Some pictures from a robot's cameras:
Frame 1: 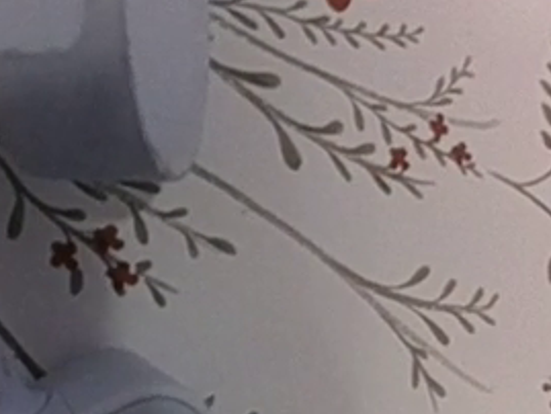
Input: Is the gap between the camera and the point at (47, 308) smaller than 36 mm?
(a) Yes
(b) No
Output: (b) No
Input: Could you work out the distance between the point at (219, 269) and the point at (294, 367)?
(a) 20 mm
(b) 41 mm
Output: (a) 20 mm
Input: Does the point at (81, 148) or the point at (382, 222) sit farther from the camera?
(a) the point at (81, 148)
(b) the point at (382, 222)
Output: (b) the point at (382, 222)
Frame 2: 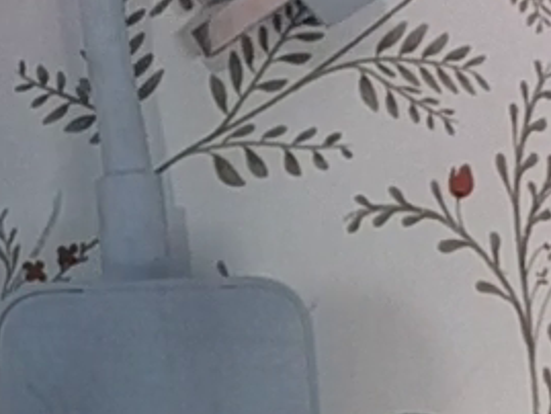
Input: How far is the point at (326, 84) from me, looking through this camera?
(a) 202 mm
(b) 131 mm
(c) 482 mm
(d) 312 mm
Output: (b) 131 mm
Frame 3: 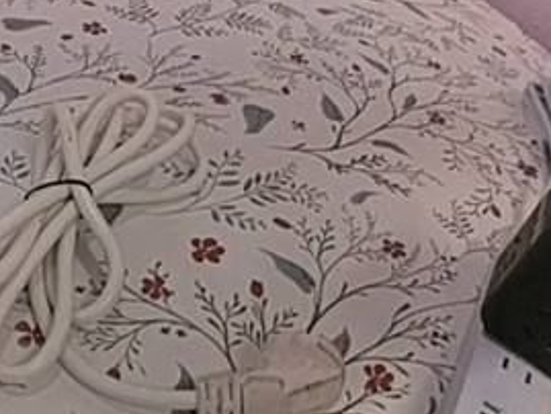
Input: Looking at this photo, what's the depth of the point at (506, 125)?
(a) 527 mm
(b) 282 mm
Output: (a) 527 mm
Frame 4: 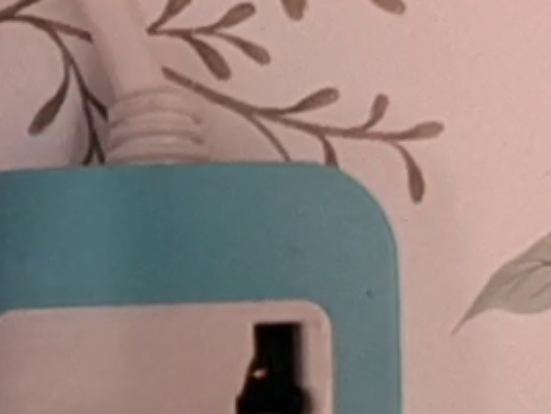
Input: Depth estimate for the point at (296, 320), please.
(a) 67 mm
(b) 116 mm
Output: (a) 67 mm
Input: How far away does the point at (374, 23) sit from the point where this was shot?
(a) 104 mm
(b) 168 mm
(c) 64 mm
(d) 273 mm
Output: (a) 104 mm
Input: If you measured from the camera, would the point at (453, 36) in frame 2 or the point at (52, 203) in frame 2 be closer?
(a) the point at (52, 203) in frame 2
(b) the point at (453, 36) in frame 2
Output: (a) the point at (52, 203) in frame 2
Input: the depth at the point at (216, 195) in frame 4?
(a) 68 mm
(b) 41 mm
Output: (a) 68 mm
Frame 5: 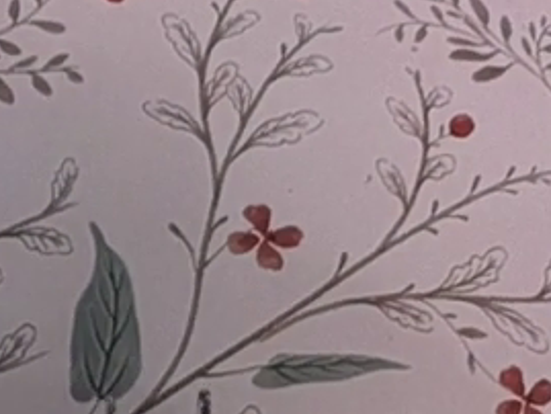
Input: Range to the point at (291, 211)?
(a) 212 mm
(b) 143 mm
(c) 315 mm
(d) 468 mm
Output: (b) 143 mm
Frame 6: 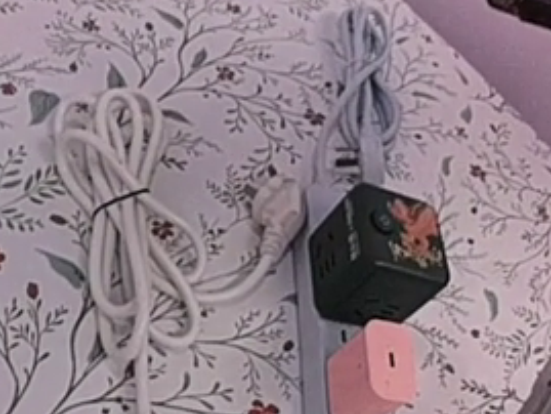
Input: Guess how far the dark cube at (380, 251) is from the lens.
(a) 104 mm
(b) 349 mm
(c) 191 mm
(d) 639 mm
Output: (b) 349 mm
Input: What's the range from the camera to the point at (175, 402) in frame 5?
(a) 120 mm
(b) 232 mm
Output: (a) 120 mm
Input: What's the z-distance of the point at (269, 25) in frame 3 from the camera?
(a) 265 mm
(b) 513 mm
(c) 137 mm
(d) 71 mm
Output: (b) 513 mm
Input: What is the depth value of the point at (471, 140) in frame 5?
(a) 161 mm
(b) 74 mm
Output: (a) 161 mm
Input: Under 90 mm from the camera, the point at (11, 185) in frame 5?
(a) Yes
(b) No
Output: (b) No
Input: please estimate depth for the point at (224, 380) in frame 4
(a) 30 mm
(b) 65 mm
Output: (b) 65 mm
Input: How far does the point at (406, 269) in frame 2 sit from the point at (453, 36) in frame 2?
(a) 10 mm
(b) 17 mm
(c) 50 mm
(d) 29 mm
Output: (c) 50 mm
